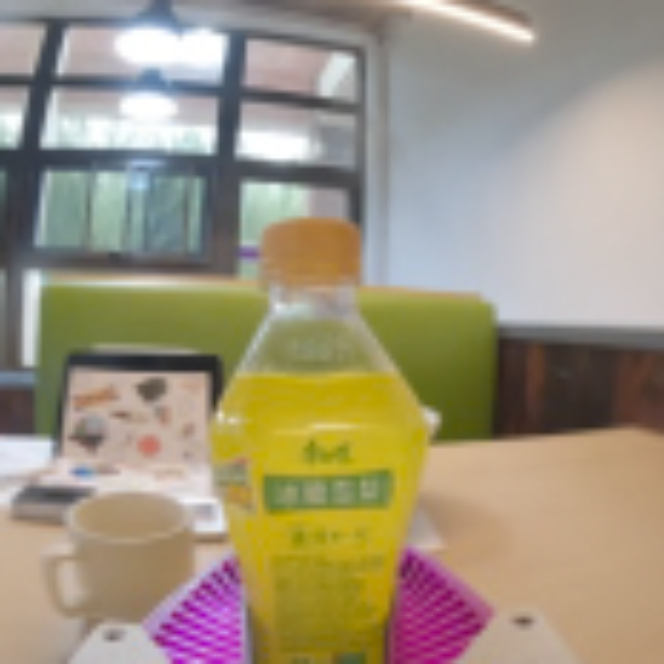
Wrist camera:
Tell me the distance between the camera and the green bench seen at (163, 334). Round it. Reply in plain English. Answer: 1.2 m, roughly.
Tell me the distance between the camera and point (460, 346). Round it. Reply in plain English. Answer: 1.4 m, roughly.
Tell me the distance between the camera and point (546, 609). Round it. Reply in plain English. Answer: 0.3 m, roughly.
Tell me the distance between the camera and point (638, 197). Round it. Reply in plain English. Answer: 1.2 m, roughly.
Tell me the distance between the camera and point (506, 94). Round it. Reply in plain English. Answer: 1.8 m, roughly.
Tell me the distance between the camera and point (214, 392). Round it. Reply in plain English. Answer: 0.7 m, roughly.
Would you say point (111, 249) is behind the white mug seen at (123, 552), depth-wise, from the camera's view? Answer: yes
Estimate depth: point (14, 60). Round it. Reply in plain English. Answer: It's about 2.3 m away.
